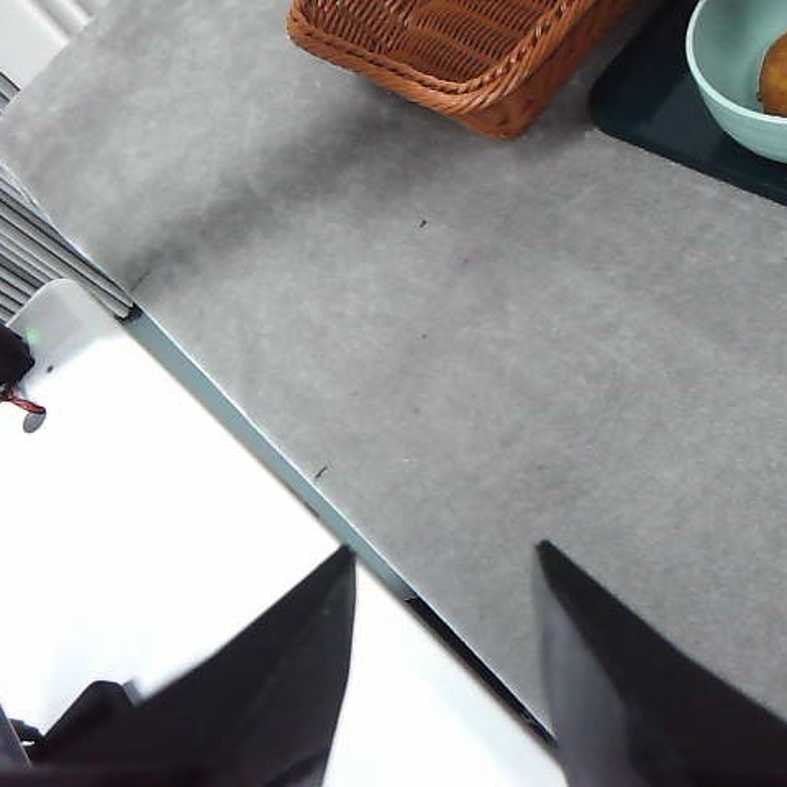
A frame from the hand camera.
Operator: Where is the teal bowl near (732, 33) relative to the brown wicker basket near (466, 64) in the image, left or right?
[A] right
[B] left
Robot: [A]
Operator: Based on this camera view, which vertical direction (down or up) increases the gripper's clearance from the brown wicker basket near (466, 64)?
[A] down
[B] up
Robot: [A]
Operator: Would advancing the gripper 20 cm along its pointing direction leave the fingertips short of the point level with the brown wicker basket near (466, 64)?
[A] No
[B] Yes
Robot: [B]
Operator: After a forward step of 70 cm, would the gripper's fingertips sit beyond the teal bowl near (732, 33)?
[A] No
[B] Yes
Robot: [B]
